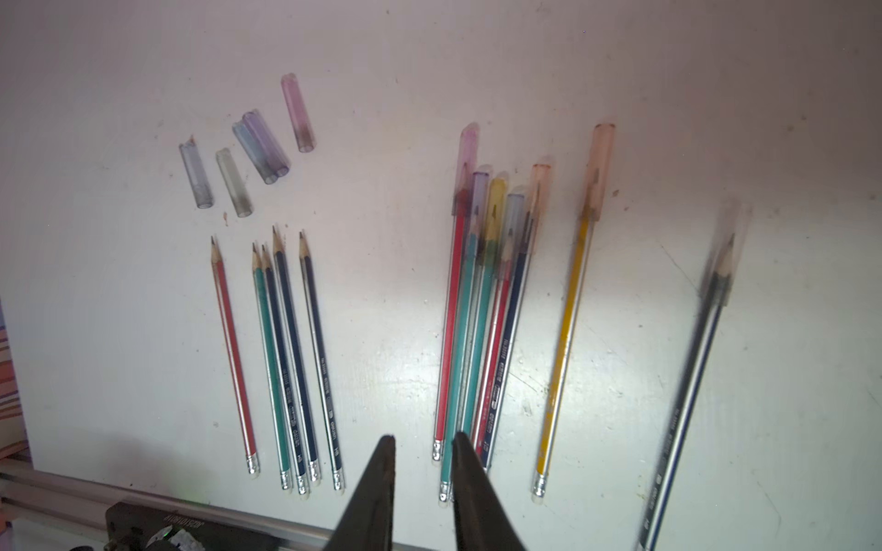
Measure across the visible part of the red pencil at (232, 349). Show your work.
Physical size ≈ 18.8 cm
Opposite edges: (213, 237), (255, 475)
Apparent size = √((255 - 213)² + (475 - 237)²) = 242 px
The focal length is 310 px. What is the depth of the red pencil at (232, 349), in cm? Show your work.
Distance = focal length · physical size / apparent size = 310 · 18.8 / 242 = 24.1 cm
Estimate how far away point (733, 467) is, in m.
0.17
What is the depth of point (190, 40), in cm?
24.1
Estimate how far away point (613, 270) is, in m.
0.17
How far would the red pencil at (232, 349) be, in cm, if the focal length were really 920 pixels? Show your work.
Distance = focal length · physical size / apparent size = 920 · 18.8 / 242 = 71.5 cm
